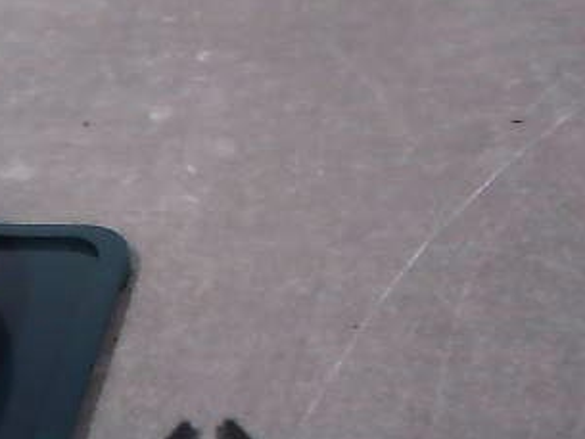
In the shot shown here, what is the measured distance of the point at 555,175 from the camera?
1.382 ft

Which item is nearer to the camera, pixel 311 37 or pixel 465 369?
pixel 465 369

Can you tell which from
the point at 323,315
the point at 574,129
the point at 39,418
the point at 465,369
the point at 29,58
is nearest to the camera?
the point at 39,418

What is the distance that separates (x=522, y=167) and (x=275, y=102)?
0.461 ft

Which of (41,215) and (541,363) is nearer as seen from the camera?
(541,363)

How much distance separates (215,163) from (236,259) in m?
0.083

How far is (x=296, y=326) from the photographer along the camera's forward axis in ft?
1.066

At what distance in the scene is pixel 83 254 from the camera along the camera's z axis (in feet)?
1.169

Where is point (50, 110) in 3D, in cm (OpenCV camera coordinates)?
(-13.6, -6.2, 48.1)

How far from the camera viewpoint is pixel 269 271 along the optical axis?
0.354 meters

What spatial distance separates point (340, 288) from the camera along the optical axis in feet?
1.136

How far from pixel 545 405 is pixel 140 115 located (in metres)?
0.274

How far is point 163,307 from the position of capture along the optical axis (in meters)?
0.334

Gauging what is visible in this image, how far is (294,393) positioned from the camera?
295mm

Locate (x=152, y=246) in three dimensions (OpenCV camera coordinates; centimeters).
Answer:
(-6.0, 1.2, 36.8)

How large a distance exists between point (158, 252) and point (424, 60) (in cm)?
24.5

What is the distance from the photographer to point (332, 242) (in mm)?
373

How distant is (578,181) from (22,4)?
1.373 feet

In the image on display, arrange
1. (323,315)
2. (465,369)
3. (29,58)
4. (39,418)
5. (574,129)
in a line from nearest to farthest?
(39,418) < (465,369) < (323,315) < (574,129) < (29,58)

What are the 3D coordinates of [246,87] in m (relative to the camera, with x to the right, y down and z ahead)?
(-0.027, -0.077, 0.508)

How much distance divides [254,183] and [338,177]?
4.0 centimetres

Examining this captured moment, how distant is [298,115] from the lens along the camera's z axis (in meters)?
0.476

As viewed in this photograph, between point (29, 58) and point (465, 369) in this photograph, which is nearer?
point (465, 369)
